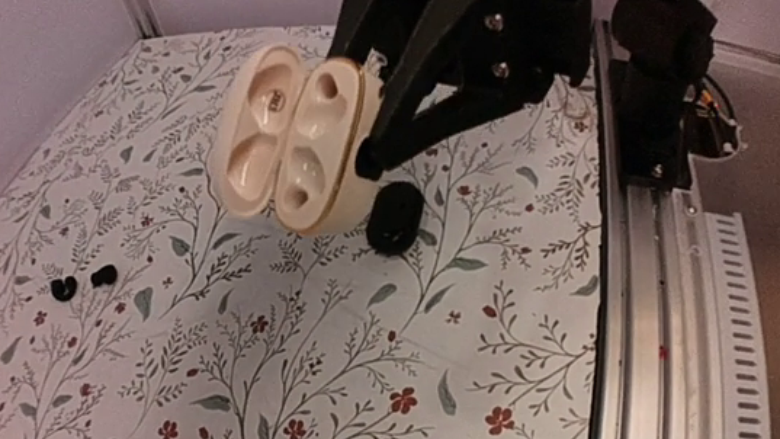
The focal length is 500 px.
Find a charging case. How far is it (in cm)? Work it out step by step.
Pixel: (292, 130)
Endpoints: (281, 223), (320, 65)
Span in the image = √((320 - 281)² + (223 - 65)²) = 163 px
Actual span ≈ 4.8 cm
Depth = focal length · actual span / span in the image = 500 · 4.8 / 163 = 14.7 cm
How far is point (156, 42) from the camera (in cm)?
67.3
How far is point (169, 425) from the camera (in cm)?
31.1
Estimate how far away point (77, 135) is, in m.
0.545
